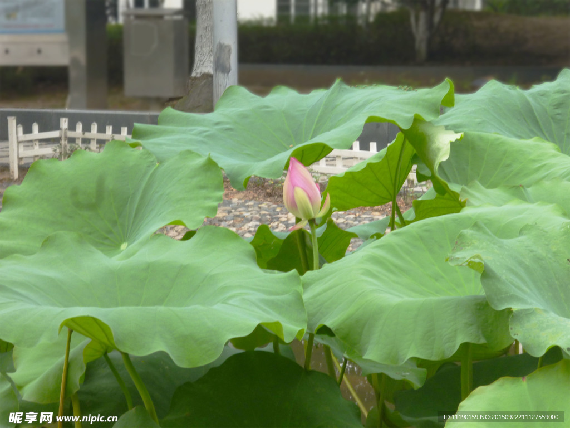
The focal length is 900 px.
width across the pink lotus bud at column 303, row 194: 0.2 feet.
physical length of the pink lotus bud at column 303, row 194: 0.4 feet.
max dimension of the large lotus leaf at column 285, row 125: 1.9 feet.
